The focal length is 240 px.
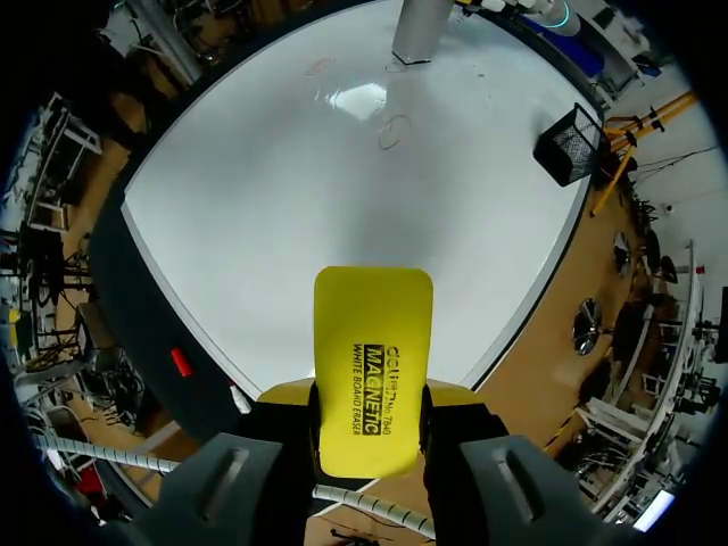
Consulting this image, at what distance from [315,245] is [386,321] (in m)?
0.169

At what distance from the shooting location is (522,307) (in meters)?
0.247

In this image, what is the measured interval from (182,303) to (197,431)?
197mm

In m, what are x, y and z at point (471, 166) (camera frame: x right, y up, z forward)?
(0.122, 0.135, 0.249)

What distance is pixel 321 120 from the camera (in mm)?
244

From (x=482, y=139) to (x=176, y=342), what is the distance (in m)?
0.486

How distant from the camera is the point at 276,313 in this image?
9.26 inches

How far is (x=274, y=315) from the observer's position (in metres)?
0.235

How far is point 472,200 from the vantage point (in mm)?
247

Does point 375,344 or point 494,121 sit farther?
point 494,121

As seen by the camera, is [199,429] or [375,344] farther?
[199,429]

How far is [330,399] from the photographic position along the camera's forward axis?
8.6 centimetres

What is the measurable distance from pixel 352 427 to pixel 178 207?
1.082ft

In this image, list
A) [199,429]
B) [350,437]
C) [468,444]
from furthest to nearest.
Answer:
1. [199,429]
2. [350,437]
3. [468,444]

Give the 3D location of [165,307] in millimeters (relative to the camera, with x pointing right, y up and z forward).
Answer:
(-276, -39, 235)

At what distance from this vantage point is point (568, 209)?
10.03 inches

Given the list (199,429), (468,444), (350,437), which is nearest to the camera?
(468,444)

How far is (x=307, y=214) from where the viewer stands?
0.240 metres

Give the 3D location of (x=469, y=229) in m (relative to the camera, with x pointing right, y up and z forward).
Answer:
(0.109, 0.054, 0.246)

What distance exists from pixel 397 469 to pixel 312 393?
5.5 centimetres

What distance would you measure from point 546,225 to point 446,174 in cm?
15.6

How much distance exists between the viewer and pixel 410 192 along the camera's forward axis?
0.803 ft

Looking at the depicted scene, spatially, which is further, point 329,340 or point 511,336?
point 511,336
